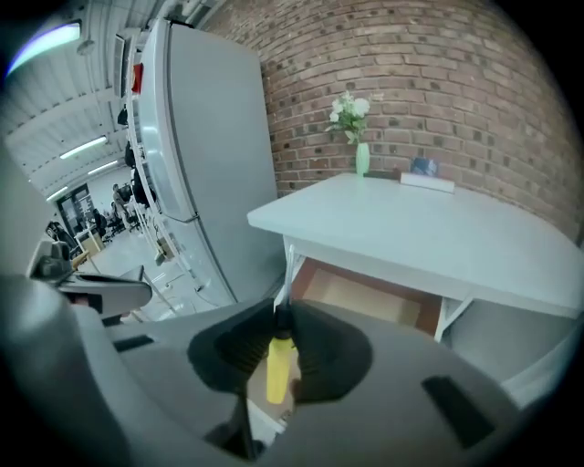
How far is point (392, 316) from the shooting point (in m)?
0.233

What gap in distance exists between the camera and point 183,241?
0.592m

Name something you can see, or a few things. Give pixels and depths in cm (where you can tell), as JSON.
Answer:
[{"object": "open drawer", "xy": [365, 296], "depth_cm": 28.6}, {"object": "screwdriver", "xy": [275, 370]}]

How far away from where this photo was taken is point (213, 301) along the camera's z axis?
0.891m

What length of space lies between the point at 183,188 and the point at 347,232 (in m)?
0.505

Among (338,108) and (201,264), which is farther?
(201,264)

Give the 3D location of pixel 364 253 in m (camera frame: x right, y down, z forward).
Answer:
(0.073, 0.018, 0.118)

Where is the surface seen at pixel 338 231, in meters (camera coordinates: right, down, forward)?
(0.058, -0.003, 0.149)

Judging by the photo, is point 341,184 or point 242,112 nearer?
point 341,184

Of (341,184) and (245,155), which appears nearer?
(341,184)

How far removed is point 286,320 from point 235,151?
640 millimetres

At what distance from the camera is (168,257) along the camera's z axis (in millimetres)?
1126

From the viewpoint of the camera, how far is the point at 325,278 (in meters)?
0.351

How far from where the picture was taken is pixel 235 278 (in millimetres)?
666

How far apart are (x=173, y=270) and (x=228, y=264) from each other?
115.4 centimetres

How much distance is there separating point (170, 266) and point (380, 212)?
1881mm

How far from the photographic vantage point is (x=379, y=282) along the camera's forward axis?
0.884ft

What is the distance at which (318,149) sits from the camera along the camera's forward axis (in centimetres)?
62.3
